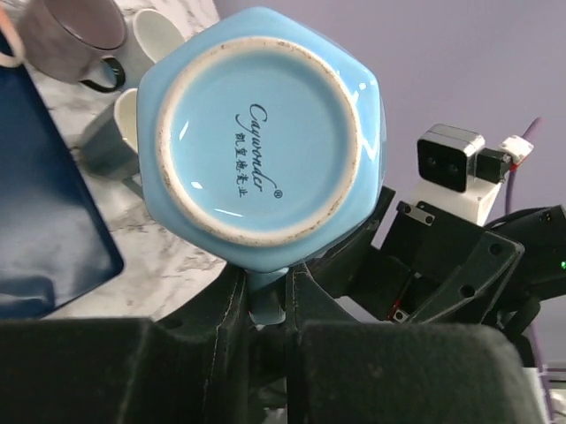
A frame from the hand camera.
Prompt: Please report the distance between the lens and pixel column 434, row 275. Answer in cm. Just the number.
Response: 25.5

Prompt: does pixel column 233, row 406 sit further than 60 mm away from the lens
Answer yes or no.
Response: yes

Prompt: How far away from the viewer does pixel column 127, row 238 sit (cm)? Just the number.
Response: 43.8

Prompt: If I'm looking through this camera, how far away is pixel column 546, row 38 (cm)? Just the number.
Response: 51.0

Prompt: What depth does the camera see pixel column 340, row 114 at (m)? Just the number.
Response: 0.073

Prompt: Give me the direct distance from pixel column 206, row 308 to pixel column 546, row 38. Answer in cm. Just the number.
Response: 65.4

